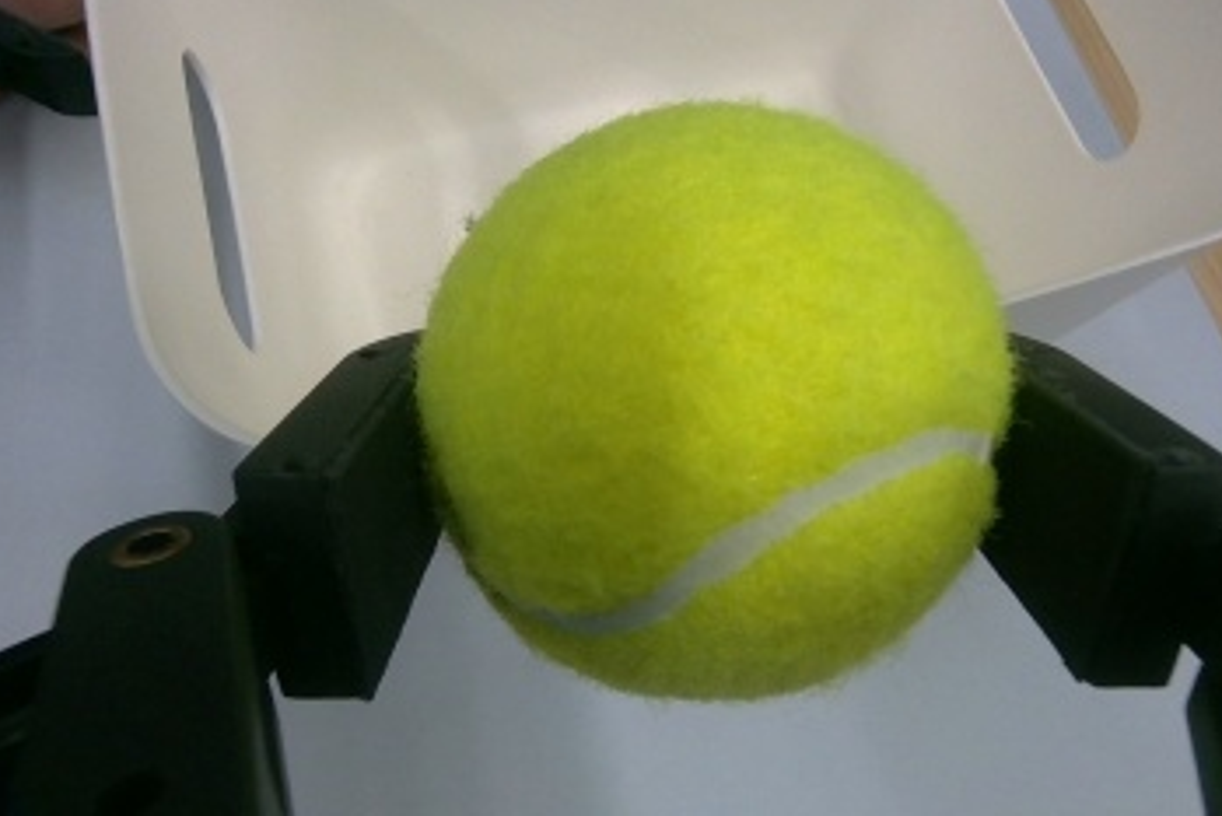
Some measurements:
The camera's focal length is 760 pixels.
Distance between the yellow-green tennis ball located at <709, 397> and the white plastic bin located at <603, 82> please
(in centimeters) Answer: ~28.2 cm
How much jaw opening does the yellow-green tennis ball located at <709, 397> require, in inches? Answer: ~2.5 in
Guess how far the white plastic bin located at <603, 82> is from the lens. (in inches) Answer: ~12.4 in
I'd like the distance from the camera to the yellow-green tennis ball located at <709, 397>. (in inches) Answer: ~2.7 in
